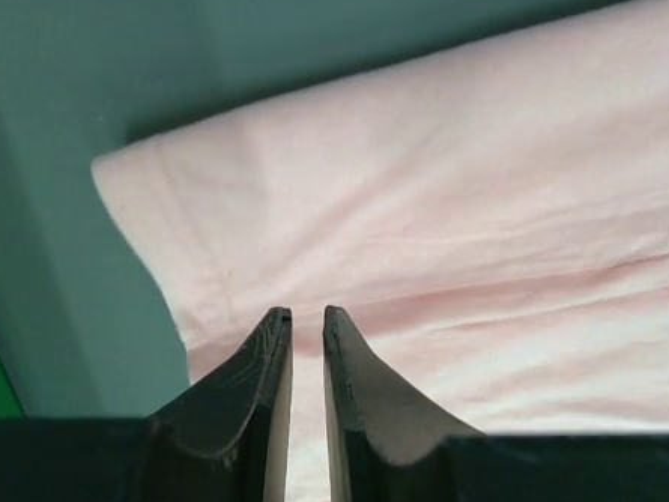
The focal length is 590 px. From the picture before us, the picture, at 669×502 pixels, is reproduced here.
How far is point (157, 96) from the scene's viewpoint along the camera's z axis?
0.623 ft

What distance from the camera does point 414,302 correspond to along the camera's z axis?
0.225 meters

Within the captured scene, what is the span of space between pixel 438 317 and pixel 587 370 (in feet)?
0.217

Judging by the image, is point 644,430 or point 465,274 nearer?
point 465,274

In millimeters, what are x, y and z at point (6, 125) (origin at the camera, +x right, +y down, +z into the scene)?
(-114, -43, 196)

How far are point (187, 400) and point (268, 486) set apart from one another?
17 millimetres

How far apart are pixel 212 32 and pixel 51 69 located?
5.6cm

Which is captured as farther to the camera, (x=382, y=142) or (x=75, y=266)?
(x=75, y=266)

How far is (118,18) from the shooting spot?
0.581 ft

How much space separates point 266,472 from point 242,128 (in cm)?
13.1

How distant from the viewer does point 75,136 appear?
0.648 ft

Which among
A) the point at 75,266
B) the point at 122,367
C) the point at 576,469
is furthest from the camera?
the point at 122,367

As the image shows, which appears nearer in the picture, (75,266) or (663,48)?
(663,48)

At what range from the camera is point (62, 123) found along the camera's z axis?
195 millimetres

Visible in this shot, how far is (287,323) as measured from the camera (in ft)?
0.431

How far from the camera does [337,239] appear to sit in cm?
21.0

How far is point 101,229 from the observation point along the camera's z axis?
217 millimetres

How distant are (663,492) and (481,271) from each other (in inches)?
7.41

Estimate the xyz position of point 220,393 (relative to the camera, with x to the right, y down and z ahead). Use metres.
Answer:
(-0.017, 0.022, 0.088)

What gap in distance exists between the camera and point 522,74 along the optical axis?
0.178 m

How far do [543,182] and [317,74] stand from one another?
0.082m

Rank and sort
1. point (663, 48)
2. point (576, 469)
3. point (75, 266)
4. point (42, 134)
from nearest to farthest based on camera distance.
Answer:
1. point (576, 469)
2. point (663, 48)
3. point (42, 134)
4. point (75, 266)

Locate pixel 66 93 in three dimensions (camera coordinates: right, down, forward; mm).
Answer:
(-89, -52, 190)
